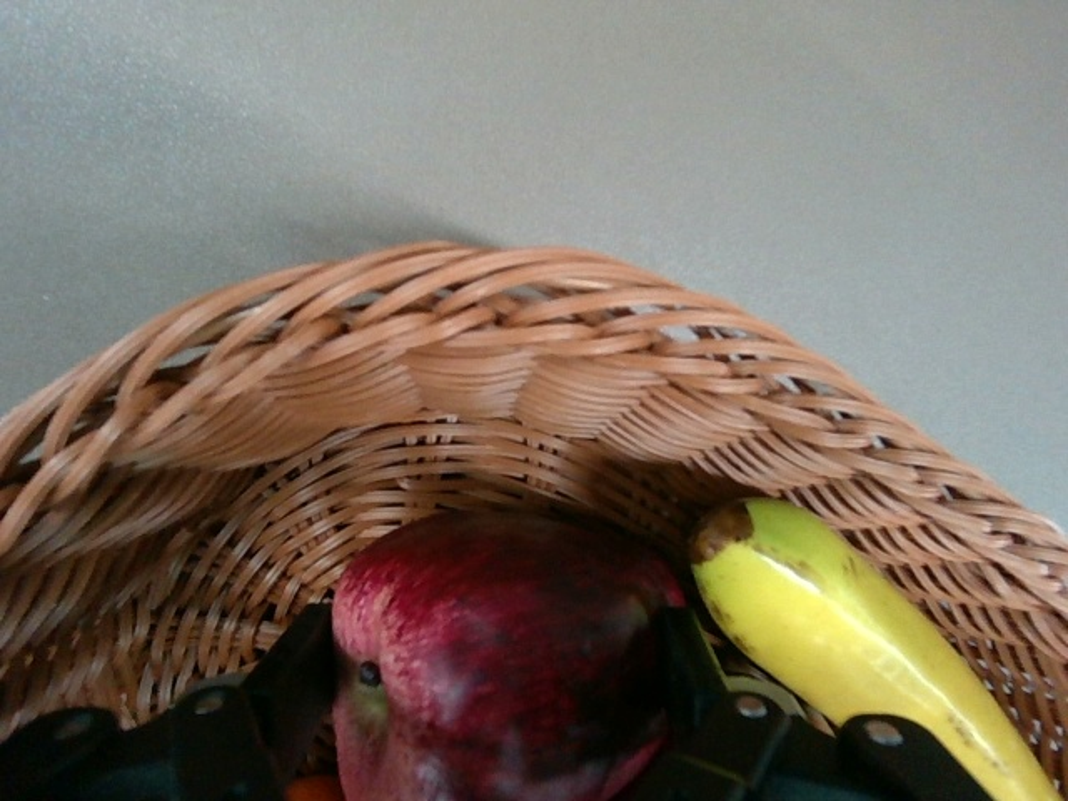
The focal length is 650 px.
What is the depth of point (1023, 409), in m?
0.215
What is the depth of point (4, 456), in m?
0.096
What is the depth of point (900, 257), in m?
0.194
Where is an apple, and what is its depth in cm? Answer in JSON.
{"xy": [498, 680], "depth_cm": 11.5}
